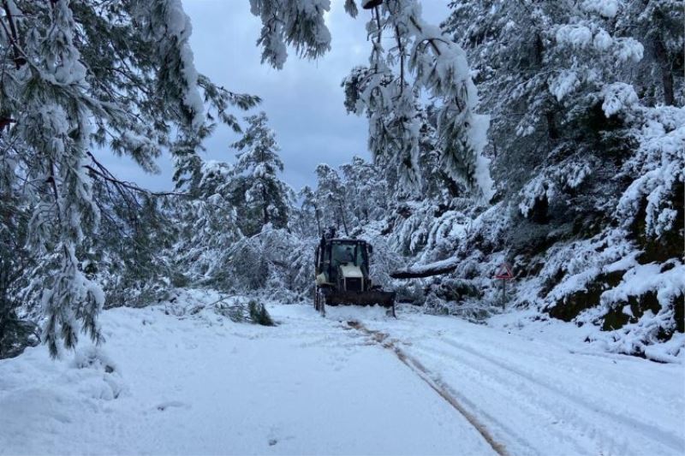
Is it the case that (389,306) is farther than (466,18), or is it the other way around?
(466,18)

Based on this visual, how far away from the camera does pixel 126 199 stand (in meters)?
6.37

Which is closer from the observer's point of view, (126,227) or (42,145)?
(42,145)

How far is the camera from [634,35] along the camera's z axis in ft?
52.2

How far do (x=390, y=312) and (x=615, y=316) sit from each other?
614 centimetres

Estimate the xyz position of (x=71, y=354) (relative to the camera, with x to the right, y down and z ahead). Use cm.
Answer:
(-327, 153, 532)

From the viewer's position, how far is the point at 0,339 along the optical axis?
6.34m

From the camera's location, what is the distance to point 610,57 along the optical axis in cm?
1157

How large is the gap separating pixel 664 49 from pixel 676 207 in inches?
414

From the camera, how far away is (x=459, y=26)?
16750 mm

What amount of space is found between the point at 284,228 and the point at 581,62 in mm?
17381

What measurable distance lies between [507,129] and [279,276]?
12008 millimetres

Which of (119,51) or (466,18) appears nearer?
(119,51)

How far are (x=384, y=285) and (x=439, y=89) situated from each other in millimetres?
14796

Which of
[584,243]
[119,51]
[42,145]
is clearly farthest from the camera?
[584,243]

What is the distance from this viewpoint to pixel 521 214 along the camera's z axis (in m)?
13.6

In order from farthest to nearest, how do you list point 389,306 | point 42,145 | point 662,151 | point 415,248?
point 415,248, point 389,306, point 662,151, point 42,145

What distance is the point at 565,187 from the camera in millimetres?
12070

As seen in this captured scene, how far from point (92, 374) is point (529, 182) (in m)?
11.5

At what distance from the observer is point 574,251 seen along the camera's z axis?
11.5m

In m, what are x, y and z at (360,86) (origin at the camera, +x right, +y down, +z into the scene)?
(0.16, -1.24, 3.86)

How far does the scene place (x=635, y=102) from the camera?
11117 millimetres

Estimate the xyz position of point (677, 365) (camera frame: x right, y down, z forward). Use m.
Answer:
(4.84, 1.99, 6.37)
